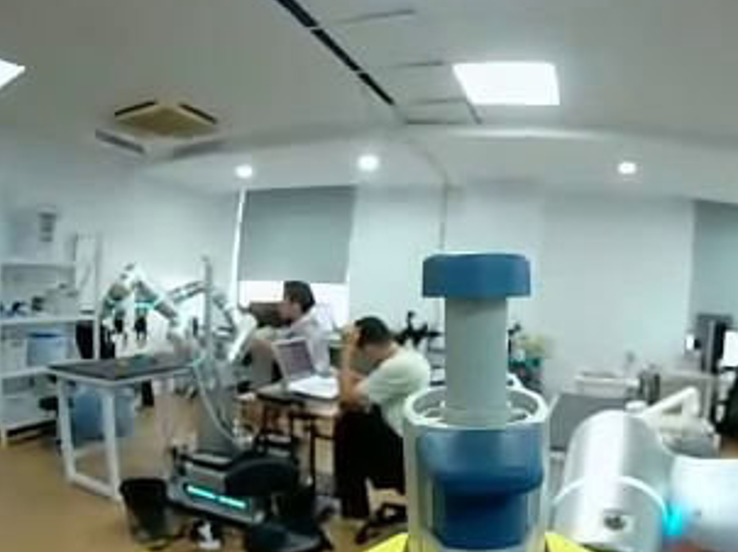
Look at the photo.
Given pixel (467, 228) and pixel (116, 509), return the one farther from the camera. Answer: It's pixel (467, 228).
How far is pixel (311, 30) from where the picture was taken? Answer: Its depth is about 2.56 m.
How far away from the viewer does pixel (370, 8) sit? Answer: Looks like 2.31 m.
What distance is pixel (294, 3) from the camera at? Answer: 2.28 m from the camera.
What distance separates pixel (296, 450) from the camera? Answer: Its depth is about 2.86 m.
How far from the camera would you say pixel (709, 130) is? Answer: Somewhere near 3.05 m.
